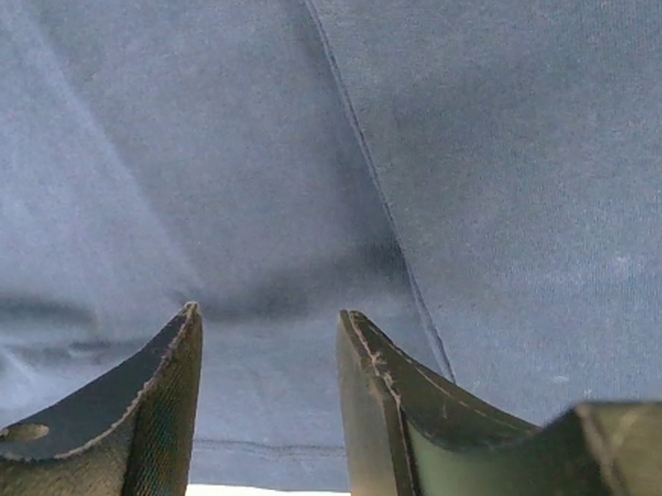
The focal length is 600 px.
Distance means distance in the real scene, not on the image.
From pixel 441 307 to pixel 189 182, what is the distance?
87mm

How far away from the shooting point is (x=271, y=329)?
0.213 m

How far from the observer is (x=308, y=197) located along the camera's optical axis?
17.7cm

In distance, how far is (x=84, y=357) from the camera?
245 mm

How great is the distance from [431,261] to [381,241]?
16 millimetres

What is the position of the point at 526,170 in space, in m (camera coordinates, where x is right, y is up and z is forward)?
(0.049, 0.020, 0.155)

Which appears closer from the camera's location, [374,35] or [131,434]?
[131,434]

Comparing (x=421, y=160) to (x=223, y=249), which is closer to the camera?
(x=421, y=160)

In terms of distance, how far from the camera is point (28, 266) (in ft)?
0.749

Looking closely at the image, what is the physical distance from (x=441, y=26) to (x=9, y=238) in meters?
0.178

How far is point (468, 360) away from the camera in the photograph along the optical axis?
196mm

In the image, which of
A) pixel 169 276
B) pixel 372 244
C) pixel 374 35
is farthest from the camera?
pixel 169 276

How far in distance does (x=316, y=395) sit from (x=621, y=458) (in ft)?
0.649

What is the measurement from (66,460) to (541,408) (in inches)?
7.09

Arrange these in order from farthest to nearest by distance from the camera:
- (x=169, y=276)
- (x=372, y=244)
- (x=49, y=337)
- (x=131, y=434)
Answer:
(x=49, y=337)
(x=169, y=276)
(x=372, y=244)
(x=131, y=434)

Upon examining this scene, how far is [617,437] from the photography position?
36 mm

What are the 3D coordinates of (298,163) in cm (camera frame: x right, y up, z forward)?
(-1.0, 2.4, 17.1)

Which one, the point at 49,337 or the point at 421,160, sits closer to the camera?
the point at 421,160

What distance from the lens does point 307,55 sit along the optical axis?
6.00 inches

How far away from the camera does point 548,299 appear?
0.175m

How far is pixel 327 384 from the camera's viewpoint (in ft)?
0.729

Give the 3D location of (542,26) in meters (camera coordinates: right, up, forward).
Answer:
(0.047, 0.049, 0.135)

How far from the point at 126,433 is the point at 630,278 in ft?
0.463
